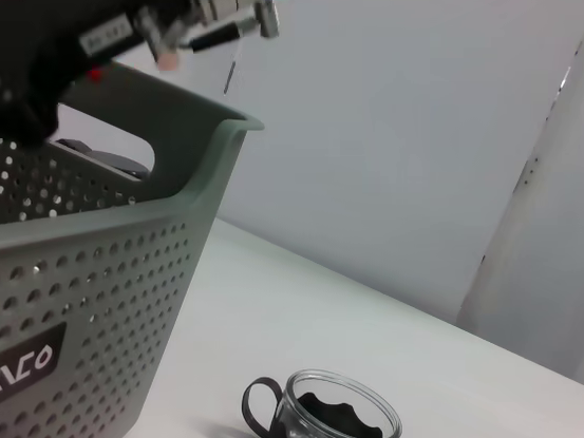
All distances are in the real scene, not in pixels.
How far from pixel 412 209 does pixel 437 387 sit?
29.5 centimetres

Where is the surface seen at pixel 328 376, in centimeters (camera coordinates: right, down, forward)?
(2.5, 10.7, 43.7)

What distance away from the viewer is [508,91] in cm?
79.0

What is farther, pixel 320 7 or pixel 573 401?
pixel 320 7

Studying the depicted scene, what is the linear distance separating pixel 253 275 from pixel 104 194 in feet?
1.089

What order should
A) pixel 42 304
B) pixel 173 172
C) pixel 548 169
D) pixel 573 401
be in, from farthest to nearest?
pixel 548 169, pixel 573 401, pixel 173 172, pixel 42 304

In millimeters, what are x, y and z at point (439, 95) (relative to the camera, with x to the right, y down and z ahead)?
(184, -154, 808)

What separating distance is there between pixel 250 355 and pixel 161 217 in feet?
0.963

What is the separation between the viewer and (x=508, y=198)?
80.6 centimetres

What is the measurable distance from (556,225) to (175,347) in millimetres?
534

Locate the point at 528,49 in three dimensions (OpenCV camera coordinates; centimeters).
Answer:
(28.2, -20.3, 77.9)

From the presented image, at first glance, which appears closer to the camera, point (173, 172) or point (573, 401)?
point (173, 172)

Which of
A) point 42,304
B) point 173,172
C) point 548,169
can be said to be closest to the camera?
point 42,304

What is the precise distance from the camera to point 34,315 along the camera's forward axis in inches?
8.33

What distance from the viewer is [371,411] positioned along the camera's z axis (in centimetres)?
41.7

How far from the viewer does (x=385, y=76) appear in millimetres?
819

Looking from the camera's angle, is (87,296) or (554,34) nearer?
(87,296)

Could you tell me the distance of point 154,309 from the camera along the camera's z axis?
1.033ft

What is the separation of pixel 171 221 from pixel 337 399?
0.206 meters

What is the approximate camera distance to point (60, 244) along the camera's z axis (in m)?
0.206

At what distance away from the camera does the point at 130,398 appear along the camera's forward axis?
337mm

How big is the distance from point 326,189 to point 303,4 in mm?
238

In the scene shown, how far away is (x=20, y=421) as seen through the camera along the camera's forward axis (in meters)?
0.231
